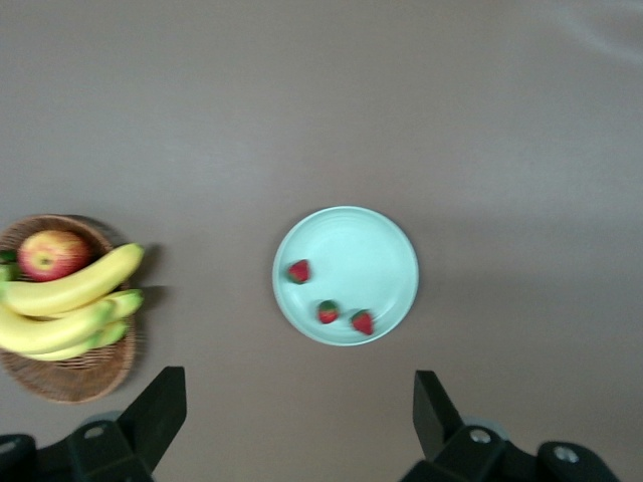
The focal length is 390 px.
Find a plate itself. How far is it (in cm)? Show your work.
Position in the image: (363, 260)
Opposite edges: (272, 275), (418, 275)
Apparent size = 418 - 272 = 146 px
Real size ≈ 20.3 cm
Distance from the camera = focal length × real size / apparent size = 390 × 20.3 / 146 = 54.2 cm
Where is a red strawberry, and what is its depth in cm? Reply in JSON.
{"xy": [363, 318], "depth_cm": 54.9}
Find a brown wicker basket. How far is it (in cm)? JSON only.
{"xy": [81, 379], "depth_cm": 58.5}
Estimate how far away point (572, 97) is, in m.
0.53
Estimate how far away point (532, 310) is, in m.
0.57
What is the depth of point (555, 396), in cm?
58.7
